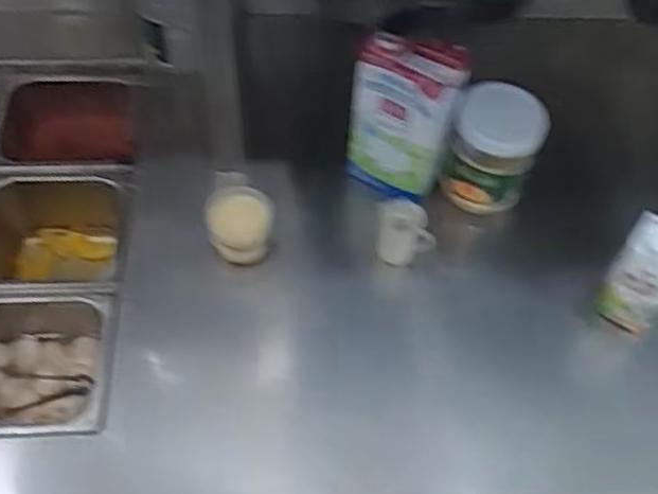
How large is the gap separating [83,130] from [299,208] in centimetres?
30.5

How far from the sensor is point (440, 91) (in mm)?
760

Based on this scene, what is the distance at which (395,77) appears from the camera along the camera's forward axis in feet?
2.550

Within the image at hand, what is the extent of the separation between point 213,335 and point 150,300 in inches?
3.24

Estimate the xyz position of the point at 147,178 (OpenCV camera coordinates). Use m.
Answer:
(-0.214, -0.081, 0.946)

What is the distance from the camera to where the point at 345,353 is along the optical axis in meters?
0.868

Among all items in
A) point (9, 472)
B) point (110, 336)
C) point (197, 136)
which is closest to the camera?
point (9, 472)

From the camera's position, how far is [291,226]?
911 millimetres

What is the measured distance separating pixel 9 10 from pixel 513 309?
0.744 m

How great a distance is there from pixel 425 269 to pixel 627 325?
22.8 centimetres

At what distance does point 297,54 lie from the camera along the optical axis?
3.364 ft

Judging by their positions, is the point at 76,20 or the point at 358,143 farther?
the point at 76,20

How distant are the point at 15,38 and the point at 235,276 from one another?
0.458 meters

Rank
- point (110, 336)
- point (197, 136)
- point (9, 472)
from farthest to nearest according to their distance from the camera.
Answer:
point (197, 136)
point (110, 336)
point (9, 472)

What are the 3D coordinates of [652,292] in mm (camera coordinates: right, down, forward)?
(318, 44, 767)

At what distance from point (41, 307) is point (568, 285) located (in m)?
0.573

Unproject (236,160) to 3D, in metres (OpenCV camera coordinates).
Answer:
(-0.106, -0.100, 0.920)

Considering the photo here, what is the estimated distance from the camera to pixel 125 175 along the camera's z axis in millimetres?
939

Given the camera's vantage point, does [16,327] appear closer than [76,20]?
Yes

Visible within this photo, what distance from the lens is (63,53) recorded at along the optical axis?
3.359ft

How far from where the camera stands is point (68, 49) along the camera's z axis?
105.5 centimetres

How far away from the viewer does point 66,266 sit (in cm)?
98.3

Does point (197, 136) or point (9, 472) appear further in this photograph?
point (197, 136)
